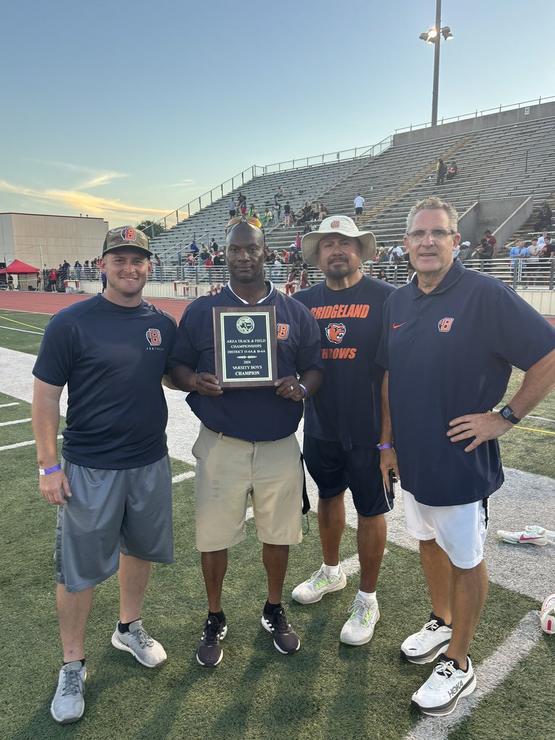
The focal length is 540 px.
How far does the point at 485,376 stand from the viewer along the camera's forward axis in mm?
2217

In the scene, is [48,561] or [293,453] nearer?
[293,453]

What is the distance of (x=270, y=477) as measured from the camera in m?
2.65

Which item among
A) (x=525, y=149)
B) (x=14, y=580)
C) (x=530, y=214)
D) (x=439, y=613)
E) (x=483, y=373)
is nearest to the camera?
(x=483, y=373)

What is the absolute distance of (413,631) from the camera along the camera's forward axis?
275 cm

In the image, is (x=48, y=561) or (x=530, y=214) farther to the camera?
(x=530, y=214)

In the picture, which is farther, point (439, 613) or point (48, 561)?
point (48, 561)

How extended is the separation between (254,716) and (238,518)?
85cm

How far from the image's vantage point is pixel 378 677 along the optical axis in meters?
2.43

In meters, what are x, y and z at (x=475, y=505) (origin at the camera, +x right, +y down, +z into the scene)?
(0.83, 0.57, 2.25)

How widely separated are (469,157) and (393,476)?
32460 mm

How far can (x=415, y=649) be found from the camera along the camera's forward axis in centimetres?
254

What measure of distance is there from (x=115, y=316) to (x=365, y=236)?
4.66 feet

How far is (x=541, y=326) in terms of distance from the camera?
2127 millimetres

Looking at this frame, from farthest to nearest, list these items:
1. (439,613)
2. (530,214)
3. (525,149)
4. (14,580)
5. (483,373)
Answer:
1. (525,149)
2. (530,214)
3. (14,580)
4. (439,613)
5. (483,373)

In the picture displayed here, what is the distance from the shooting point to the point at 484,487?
88.5 inches

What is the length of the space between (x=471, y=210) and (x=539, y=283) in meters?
8.17

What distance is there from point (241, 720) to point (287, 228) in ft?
105

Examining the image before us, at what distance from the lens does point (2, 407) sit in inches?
282

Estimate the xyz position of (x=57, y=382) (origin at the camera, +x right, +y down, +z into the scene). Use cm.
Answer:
(-94, 5, 228)

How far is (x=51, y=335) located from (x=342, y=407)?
1.45 metres

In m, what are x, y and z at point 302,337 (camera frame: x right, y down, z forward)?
(0.12, -0.16, 2.69)

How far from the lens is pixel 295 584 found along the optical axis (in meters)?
3.22
